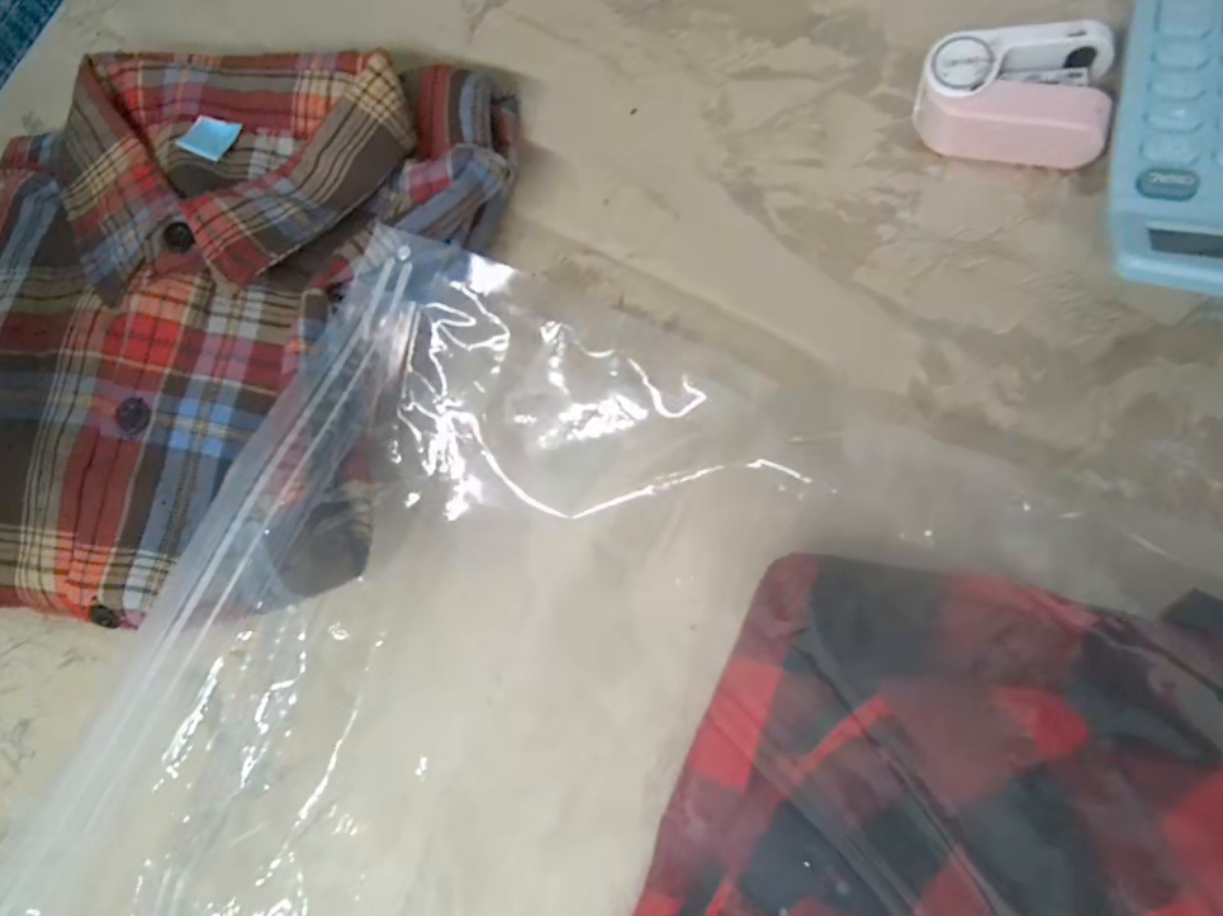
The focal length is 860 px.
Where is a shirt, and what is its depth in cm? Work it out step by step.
Location: (107, 283)
Opposite edges: (190, 533), (200, 55)
Size in the image = √((200 - 190)² + (533 - 55)²) = 478 px
Physical size ≈ 21.3 cm
Distance from the camera = focal length · physical size / size in the image = 860 · 21.3 / 478 = 38.3 cm
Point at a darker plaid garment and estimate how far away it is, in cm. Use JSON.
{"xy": [1019, 848], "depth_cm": 24.9}
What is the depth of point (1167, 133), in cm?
29.7
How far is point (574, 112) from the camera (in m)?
0.389
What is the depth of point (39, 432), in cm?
36.2
